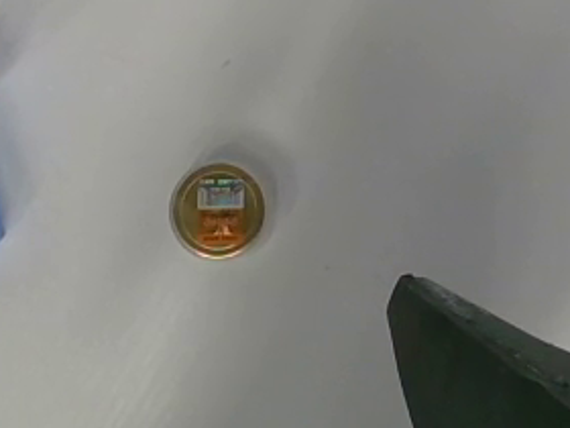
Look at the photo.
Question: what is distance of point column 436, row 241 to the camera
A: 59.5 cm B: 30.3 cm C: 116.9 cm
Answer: B

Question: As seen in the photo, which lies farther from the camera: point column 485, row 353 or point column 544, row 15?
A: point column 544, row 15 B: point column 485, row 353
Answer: A

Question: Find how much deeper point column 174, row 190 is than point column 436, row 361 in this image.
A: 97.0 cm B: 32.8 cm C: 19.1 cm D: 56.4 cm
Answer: C

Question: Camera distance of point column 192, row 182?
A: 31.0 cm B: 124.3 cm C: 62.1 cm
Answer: A

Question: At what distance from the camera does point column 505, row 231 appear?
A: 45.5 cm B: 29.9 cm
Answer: B

